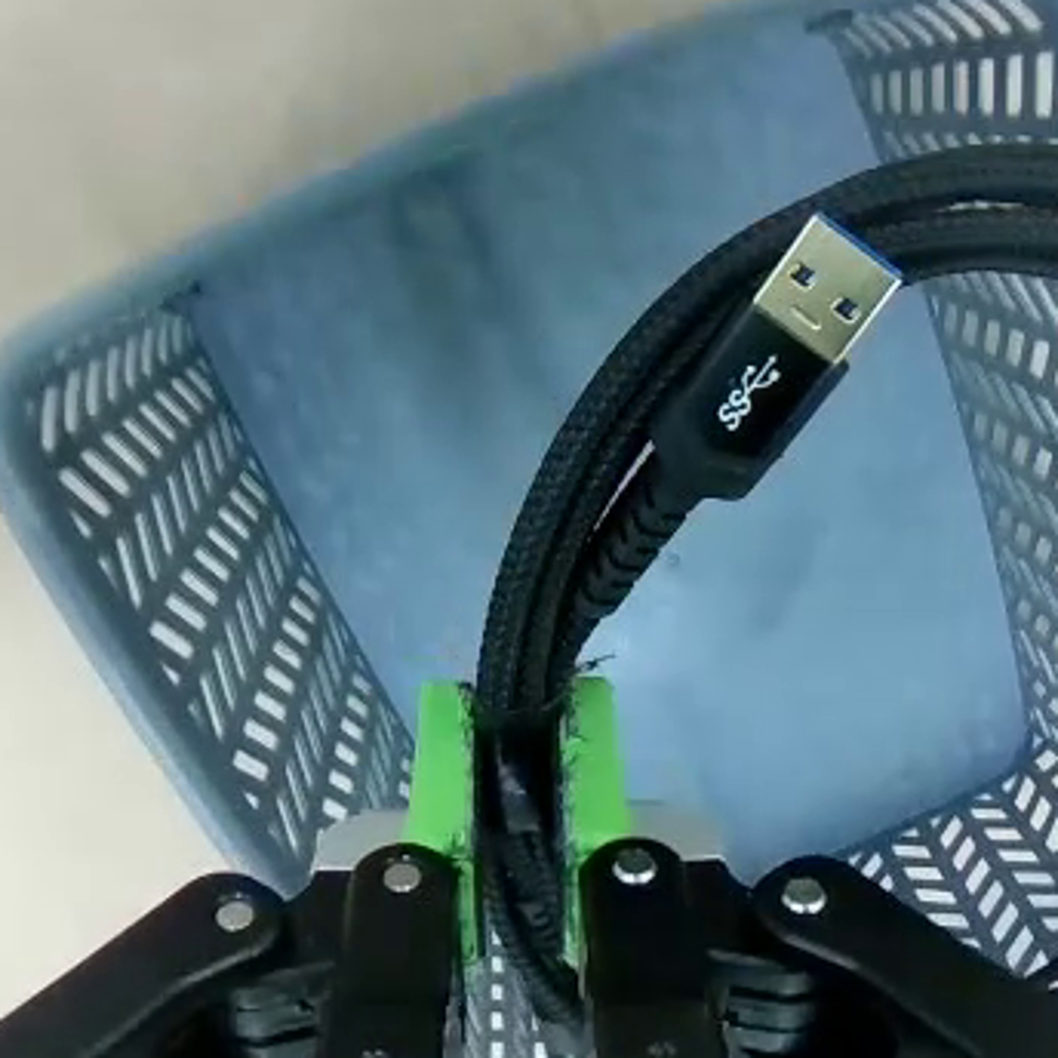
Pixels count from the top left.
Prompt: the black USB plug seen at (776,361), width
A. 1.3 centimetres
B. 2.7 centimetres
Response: A. 1.3 centimetres

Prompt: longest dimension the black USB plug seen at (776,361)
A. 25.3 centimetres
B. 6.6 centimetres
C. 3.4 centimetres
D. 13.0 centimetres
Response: C. 3.4 centimetres

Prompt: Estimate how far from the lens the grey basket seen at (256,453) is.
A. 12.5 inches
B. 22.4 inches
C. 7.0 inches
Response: A. 12.5 inches

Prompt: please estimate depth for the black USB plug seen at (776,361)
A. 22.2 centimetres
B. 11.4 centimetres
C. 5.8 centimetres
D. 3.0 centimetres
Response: B. 11.4 centimetres

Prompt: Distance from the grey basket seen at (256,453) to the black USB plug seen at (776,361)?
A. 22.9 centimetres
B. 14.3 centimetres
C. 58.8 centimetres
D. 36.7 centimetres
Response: A. 22.9 centimetres

